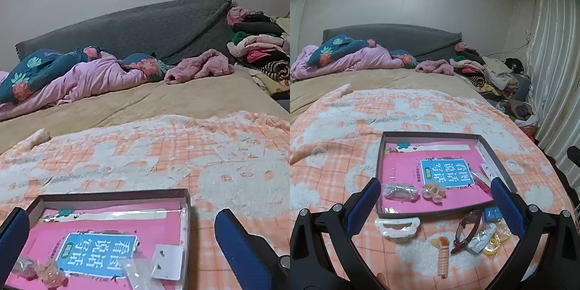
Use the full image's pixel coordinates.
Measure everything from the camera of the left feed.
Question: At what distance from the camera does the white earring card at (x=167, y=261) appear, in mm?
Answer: 293

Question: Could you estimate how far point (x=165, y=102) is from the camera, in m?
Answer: 1.087

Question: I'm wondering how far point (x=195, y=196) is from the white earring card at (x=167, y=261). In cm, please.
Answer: 16.4

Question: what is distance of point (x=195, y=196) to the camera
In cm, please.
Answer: 43.3

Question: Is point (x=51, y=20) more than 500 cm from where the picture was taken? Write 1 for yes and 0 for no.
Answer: 0

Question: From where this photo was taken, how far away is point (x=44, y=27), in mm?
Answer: 2190

